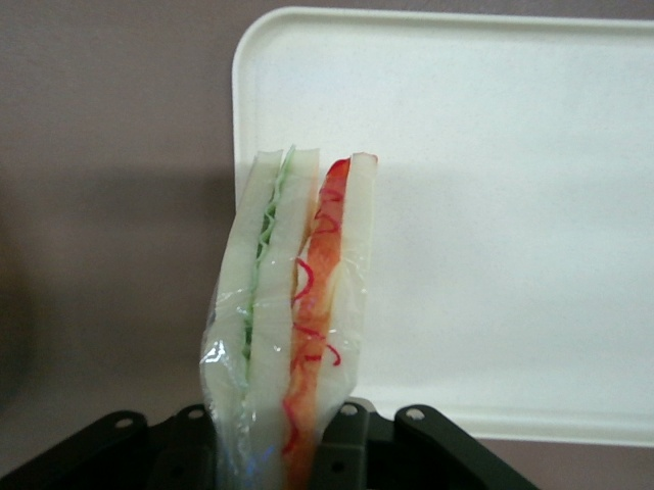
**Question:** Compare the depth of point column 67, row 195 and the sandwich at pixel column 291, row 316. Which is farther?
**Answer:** point column 67, row 195

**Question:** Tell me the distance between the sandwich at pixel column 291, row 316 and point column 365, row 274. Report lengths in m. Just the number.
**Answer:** 0.029

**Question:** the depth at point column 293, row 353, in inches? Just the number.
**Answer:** 4.5

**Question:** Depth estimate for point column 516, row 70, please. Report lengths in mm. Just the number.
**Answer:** 223

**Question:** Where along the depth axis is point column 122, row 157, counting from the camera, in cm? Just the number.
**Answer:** 24.8

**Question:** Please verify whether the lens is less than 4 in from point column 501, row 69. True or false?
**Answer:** false

